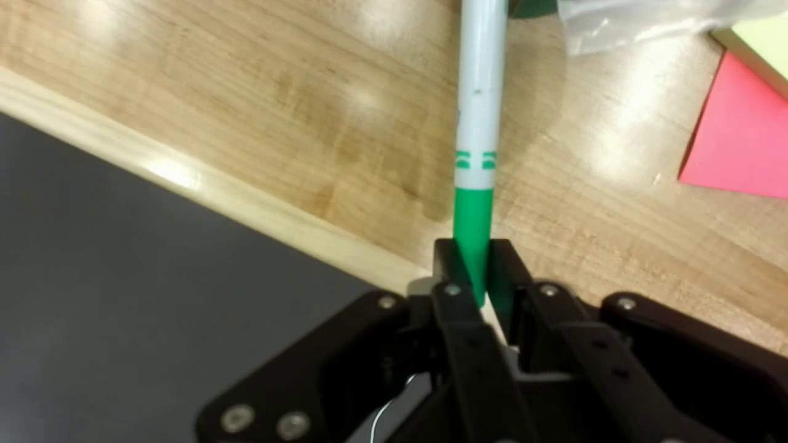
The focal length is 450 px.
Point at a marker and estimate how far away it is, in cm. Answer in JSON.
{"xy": [482, 105], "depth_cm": 14.9}
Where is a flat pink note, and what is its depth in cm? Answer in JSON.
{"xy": [739, 138], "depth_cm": 19.6}
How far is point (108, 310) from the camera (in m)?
0.241
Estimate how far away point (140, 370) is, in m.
0.256
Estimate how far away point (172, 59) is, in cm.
19.3
